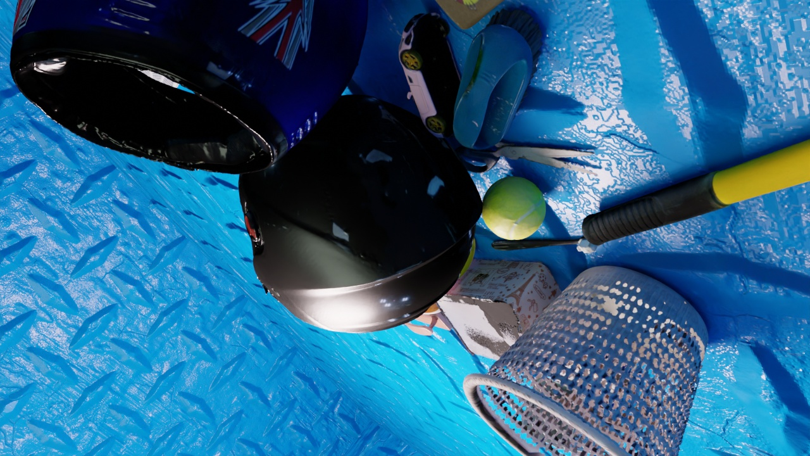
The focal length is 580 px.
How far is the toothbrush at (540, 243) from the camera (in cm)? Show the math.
Edges: (493, 241), (597, 246)
Actual size across the line of sight ≈ 12.1 cm
Apparent size = √((597 − 493)² + (246 − 241)²) = 104 px
Distance from the camera = focal length × actual size ÷ apparent size = 580 × 12.1 ÷ 104 = 67.5 cm
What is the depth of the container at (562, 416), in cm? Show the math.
Edges: (512, 383), (620, 451)
Actual size across the line of sight ≈ 19.7 cm
Apparent size = √((620 − 512)² + (451 − 383)²) = 128 px
Distance from the camera = focal length × actual size ÷ apparent size = 580 × 19.7 ÷ 128 = 89.3 cm
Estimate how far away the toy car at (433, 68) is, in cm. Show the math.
Edges: (417, 14), (444, 137)
Actual size across the line of sight ≈ 11.6 cm
Apparent size = √((444 − 417)² + (137 − 14)²) = 126 px
Distance from the camera = focal length × actual size ÷ apparent size = 580 × 11.6 ÷ 126 = 53.4 cm
